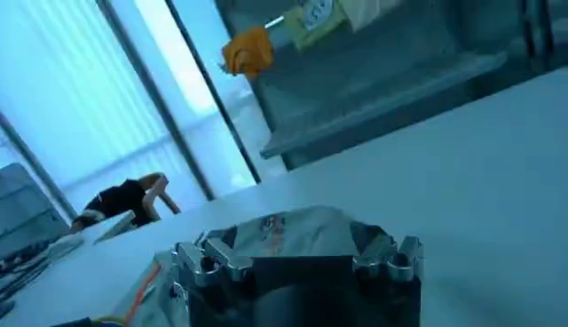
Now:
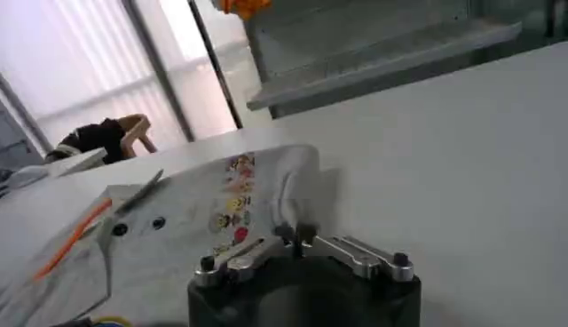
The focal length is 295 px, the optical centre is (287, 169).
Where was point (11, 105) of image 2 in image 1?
[40, 177]
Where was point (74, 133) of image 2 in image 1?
[98, 197]
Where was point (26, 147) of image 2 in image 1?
[51, 215]
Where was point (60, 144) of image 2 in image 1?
[85, 209]
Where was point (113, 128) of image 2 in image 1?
[133, 189]
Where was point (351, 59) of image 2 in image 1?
[352, 101]
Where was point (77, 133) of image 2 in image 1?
[100, 197]
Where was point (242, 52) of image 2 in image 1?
[249, 105]
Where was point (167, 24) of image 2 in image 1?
[178, 88]
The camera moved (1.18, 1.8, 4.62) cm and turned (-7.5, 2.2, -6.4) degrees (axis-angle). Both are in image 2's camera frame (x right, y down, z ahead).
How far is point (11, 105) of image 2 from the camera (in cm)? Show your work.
Match in image 1: (40, 177)
Lens distortion: small
Corrected for the turn = (40, 177) rotated by (7.5, -2.2, 6.4) degrees = (20, 108)
Disparity in x = 20 − 11 = 9 px, too small to triangulate
Estimated depth ≈ 205.9 cm
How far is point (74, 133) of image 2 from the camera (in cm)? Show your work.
Match in image 1: (98, 197)
Lens distortion: small
Corrected for the turn = (98, 197) rotated by (7.5, -2.2, 6.4) degrees = (82, 136)
Disparity in x = 82 − 74 = 8 px, too small to triangulate
Estimated depth ≈ 174.3 cm
